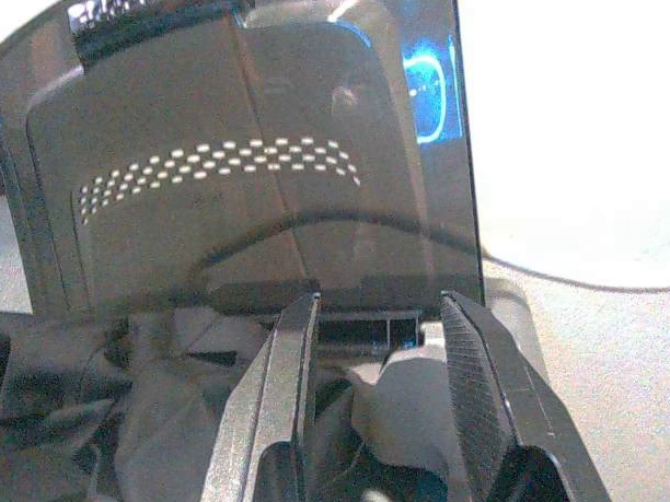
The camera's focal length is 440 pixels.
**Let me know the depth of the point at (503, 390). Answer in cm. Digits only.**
7.5

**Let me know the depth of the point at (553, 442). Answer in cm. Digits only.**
6.7

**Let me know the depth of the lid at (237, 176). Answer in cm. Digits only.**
36.2

